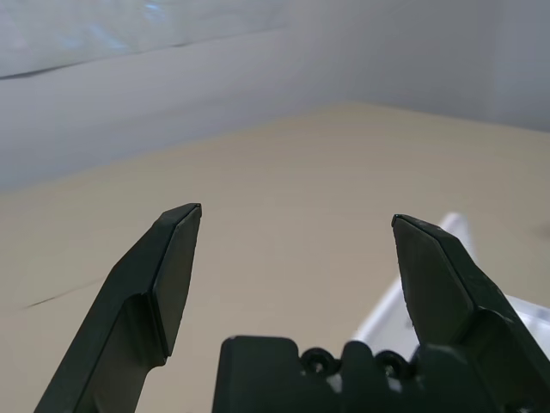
From the viewpoint of this photo, the surface at (376, 240) is 43 centimeters away.
From the camera's viewpoint, the closer of the surface at (369, 27) and the surface at (332, 262) is the surface at (332, 262).
The segment joining the surface at (159, 118) and the surface at (315, 49) has a length of 52 centimeters.
